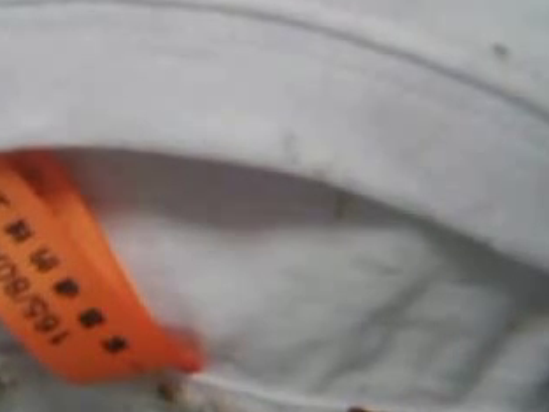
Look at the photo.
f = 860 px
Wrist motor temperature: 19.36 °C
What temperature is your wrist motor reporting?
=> My wrist motor is reporting 19.36 °C.
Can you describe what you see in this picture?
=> A blurry close-up shows whitish material with a curved raised band across it and a bright orange strip with dark printed markings at the left.
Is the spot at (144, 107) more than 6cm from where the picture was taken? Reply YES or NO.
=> YES
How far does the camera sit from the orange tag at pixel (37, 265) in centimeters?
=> Around 10.6cm.
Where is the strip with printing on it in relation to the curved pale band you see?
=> The printed strip is below the curved pale band, toward the left.
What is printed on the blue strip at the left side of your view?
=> The strip is orange, with dark printed characters.
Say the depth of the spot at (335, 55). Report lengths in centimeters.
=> Its depth is about 10.2cm.
